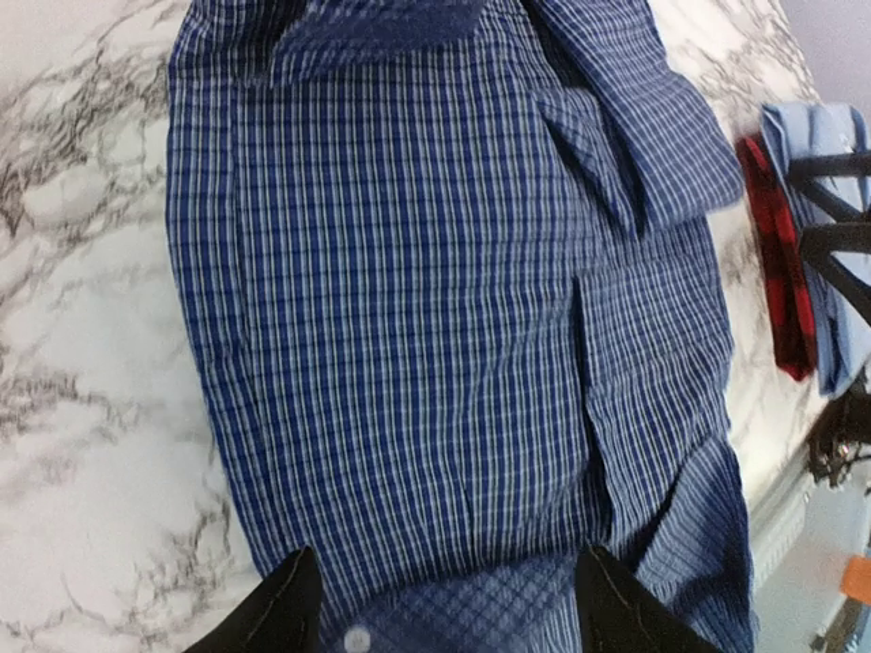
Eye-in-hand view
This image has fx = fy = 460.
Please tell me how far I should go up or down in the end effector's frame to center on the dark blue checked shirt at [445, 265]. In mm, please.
Move the gripper 36 mm up.

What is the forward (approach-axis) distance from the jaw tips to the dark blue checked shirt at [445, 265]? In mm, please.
About 115 mm along the axis.

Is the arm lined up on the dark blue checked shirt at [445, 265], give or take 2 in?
yep

